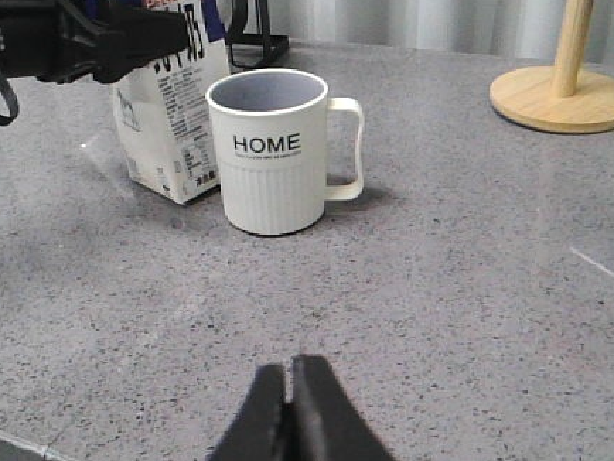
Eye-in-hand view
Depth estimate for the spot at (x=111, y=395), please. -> I'd say 36.0 centimeters.
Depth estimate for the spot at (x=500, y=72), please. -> I'd say 70.9 centimeters.
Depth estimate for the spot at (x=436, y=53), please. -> I'd say 76.9 centimeters.
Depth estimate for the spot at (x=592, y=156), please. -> I'd say 54.6 centimeters.
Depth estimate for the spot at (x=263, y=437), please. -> I'd say 8.8 centimeters.
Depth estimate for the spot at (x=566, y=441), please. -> I'd say 31.9 centimeters.
